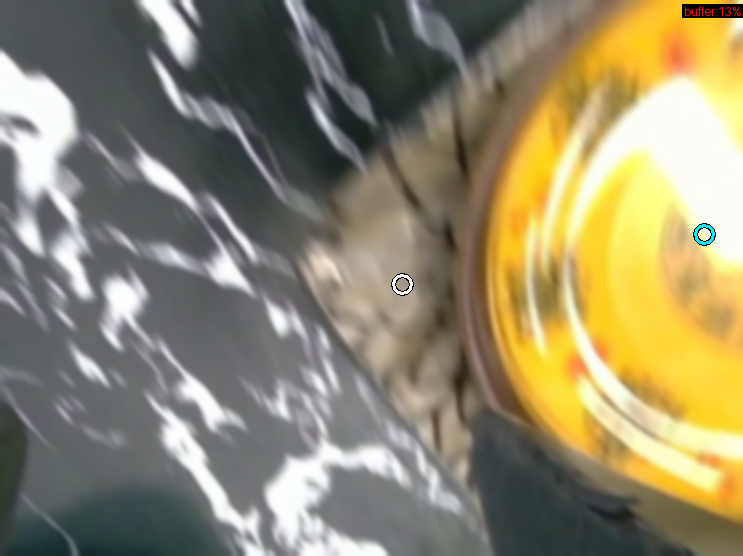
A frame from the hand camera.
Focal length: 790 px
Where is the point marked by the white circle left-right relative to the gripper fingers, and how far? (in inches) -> right: 1.4 inches
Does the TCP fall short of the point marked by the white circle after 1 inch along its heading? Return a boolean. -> true
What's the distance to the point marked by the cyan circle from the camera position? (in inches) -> roughly 7.1 inches
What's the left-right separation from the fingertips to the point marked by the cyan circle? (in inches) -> right: 4.1 inches
